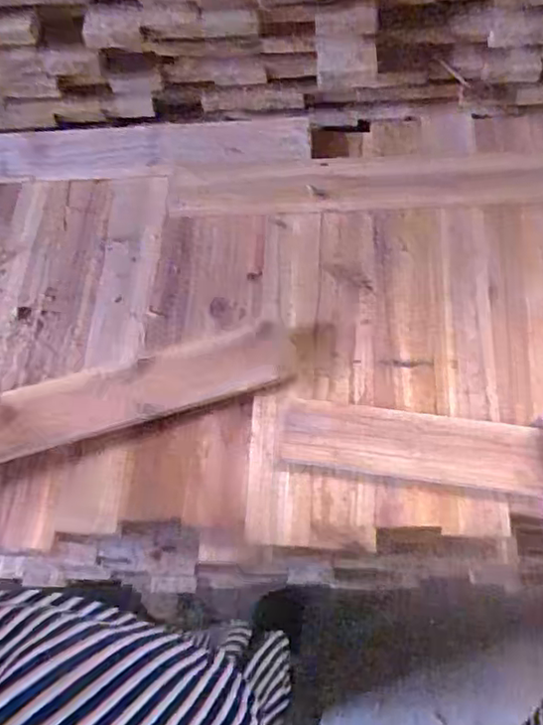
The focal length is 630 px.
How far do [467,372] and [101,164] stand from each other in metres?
0.494

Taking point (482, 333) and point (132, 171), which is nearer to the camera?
point (482, 333)

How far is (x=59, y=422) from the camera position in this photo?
0.622 metres

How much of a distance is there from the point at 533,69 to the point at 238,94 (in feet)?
1.123

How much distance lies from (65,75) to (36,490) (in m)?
0.481

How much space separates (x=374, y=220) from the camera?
69.2cm

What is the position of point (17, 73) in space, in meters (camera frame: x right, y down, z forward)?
(-0.302, -0.345, 0.755)

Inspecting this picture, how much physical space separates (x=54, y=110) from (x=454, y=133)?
0.499 meters

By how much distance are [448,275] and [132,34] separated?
1.405 feet

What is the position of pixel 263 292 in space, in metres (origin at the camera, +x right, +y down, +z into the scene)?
(-0.008, -0.077, 0.687)

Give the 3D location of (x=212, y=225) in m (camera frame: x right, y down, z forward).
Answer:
(-0.066, -0.157, 0.718)

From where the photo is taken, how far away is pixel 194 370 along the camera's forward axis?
62.9 cm

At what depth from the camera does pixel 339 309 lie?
2.188 feet

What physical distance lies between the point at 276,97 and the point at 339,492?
0.471 meters

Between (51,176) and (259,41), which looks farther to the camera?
(51,176)

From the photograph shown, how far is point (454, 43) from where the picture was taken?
0.666m

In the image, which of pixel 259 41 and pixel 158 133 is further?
pixel 158 133

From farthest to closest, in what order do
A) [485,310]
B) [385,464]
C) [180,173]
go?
1. [180,173]
2. [485,310]
3. [385,464]

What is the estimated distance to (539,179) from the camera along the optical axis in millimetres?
678

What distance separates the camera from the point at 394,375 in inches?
25.03

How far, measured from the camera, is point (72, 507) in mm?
623

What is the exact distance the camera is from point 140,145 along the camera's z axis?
75.5 cm

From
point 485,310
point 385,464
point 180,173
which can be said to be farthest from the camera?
point 180,173
